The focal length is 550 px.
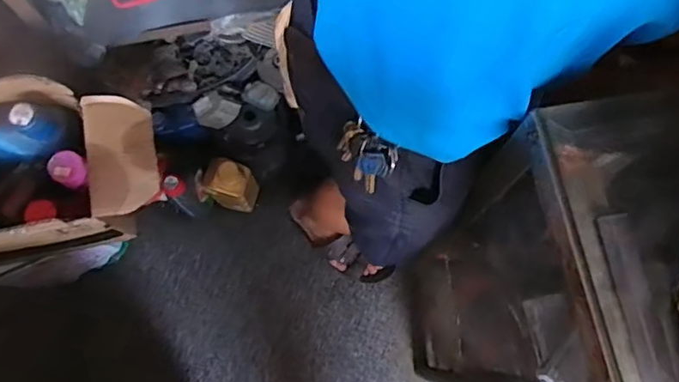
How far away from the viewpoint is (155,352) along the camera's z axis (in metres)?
1.228

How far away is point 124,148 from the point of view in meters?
0.888

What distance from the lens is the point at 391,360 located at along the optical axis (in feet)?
4.123

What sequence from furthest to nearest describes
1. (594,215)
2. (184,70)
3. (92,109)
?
(184,70) > (92,109) > (594,215)

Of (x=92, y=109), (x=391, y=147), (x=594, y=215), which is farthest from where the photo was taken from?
(x=92, y=109)

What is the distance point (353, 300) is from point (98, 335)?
0.545 m

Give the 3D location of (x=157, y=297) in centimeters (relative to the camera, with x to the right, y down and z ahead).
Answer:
(-40.5, 23.6, 127.5)

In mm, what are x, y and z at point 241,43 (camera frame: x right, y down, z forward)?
(-197, -299, 1113)

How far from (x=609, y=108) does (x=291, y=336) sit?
0.971 m

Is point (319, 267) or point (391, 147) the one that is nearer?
point (391, 147)

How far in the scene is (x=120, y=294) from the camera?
1266mm

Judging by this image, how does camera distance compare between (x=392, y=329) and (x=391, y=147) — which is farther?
(x=392, y=329)

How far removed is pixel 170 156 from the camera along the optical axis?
3.850ft

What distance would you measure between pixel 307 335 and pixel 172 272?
34.1 cm

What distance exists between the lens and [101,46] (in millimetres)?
954

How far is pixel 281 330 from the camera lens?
1.271m

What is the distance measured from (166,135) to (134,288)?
36.1 centimetres

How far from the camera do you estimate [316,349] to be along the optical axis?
1260 mm

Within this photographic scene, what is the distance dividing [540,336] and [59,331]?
99.9 centimetres

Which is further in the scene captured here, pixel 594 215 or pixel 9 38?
pixel 9 38

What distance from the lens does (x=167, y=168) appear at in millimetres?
1175

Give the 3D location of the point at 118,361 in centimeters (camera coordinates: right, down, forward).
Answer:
(-45.7, 35.3, 120.0)

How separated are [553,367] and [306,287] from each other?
75.2cm
